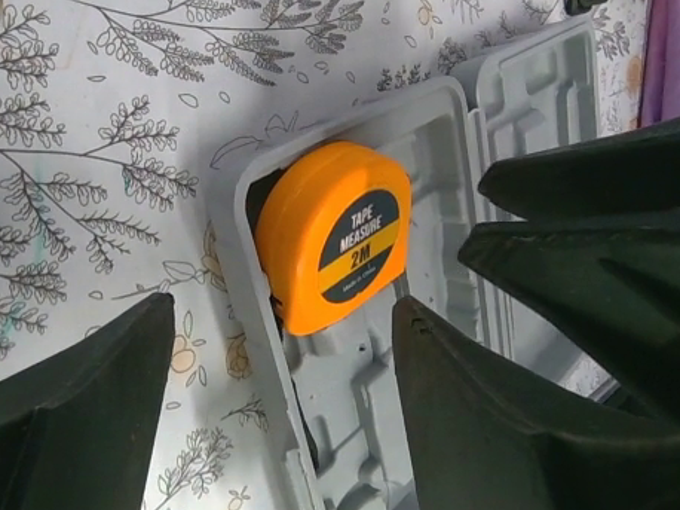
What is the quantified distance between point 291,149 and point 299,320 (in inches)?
2.10

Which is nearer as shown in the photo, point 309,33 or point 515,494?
point 515,494

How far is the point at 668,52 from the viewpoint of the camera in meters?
0.419

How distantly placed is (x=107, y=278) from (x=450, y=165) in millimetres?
143

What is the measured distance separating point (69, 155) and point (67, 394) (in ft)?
0.287

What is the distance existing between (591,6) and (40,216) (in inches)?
13.02

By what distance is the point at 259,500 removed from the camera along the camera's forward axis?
219 millimetres

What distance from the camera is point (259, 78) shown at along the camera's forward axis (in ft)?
0.615

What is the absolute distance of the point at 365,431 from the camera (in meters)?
0.241

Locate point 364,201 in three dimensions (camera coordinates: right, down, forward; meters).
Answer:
(0.007, -0.017, 0.179)

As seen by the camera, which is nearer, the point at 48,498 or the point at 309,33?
the point at 48,498

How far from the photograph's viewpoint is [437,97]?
0.734 ft

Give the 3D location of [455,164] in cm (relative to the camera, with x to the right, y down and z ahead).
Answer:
(4.7, -3.7, 23.9)

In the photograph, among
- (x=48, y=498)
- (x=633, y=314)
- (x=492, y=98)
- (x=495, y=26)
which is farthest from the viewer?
(x=495, y=26)

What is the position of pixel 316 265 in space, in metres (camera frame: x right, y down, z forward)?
(-0.007, 0.003, 0.174)

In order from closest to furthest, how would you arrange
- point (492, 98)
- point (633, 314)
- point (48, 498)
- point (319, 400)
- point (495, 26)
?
1. point (48, 498)
2. point (633, 314)
3. point (319, 400)
4. point (492, 98)
5. point (495, 26)

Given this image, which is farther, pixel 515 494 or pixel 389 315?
pixel 389 315

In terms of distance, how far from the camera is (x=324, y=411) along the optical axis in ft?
0.726

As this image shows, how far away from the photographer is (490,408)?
0.081 meters

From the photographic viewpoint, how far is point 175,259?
17.6cm

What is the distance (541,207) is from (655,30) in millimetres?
322

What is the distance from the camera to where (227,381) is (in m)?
0.199

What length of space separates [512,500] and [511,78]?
232 millimetres
